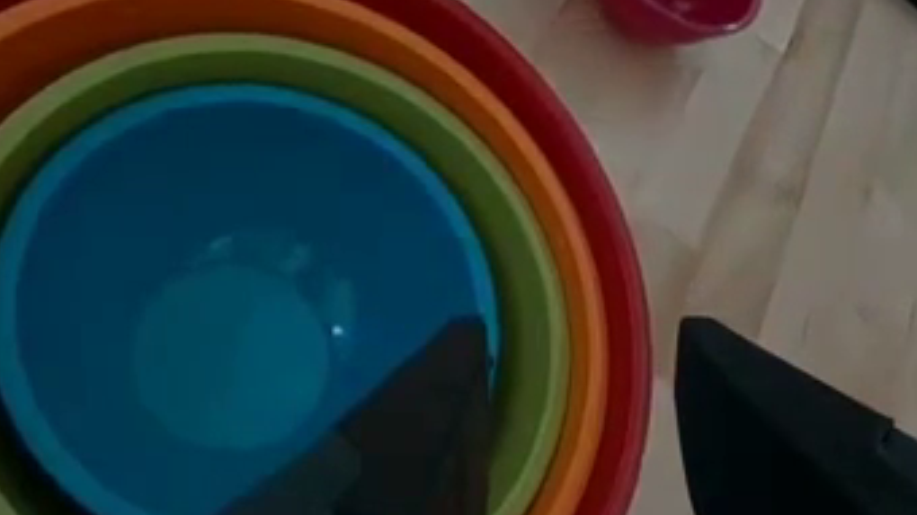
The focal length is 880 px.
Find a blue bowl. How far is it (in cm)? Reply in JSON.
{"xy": [238, 260], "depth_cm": 32.4}
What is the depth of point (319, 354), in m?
0.322
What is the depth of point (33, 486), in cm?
22.8
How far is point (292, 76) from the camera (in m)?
0.307
